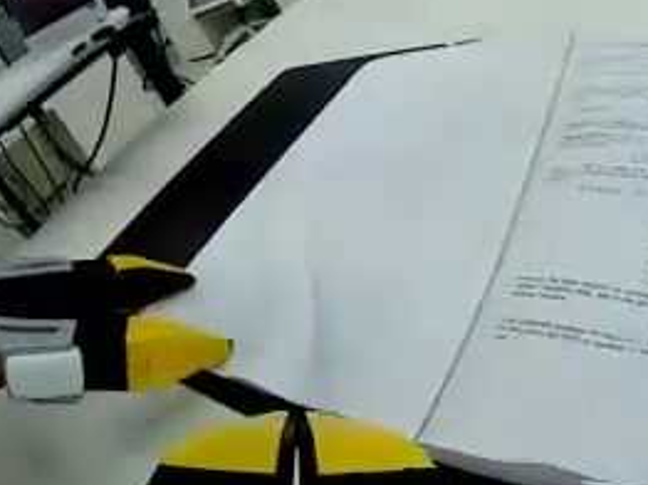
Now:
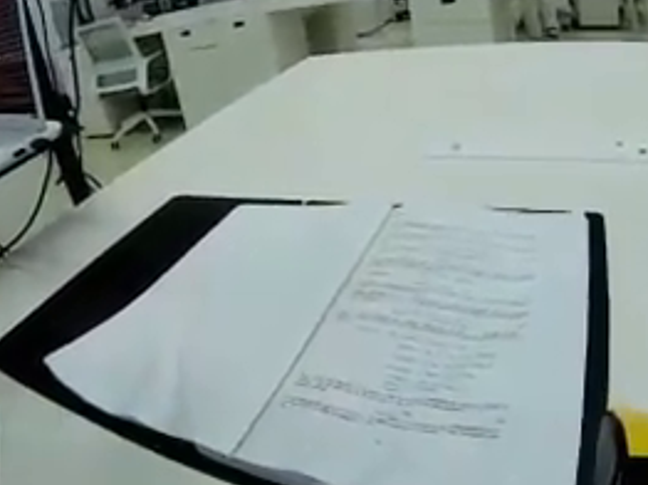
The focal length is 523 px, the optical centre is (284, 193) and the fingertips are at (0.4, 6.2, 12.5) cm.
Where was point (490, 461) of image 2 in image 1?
out of view
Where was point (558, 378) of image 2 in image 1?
out of view
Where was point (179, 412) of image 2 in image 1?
[320, 362]
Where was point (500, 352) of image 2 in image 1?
out of view
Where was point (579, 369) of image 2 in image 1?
out of view
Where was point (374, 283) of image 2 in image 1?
[590, 122]
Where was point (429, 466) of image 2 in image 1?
out of view
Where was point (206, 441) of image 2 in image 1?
[372, 414]
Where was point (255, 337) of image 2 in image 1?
[428, 224]
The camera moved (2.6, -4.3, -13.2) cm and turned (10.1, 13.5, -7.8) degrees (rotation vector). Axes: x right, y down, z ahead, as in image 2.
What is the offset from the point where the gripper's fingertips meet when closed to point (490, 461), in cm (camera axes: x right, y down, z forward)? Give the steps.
Same point in image 1: out of view, so can't triangulate
Estimated depth ≈ 22.5 cm
Right of the camera ≈ 10.4 cm
Down from the camera ≈ 13.6 cm
From the fingertips = (right, down, depth) − fingertips = (10.4, 13.6, 22.5) − (0.4, 6.2, 12.5) = (10.0, 7.4, 10.0) cm
Between the fingers? no
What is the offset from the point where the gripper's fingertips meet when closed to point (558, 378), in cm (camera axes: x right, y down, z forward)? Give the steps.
Same point in image 1: out of view, so can't triangulate
Estimated depth ≈ 26.0 cm
Right of the camera ≈ 15.9 cm
Down from the camera ≈ 10.8 cm
From the fingertips = (right, down, depth) − fingertips = (15.9, 10.8, 26.0) − (0.4, 6.2, 12.5) = (15.5, 4.6, 13.5) cm
Between the fingers? no
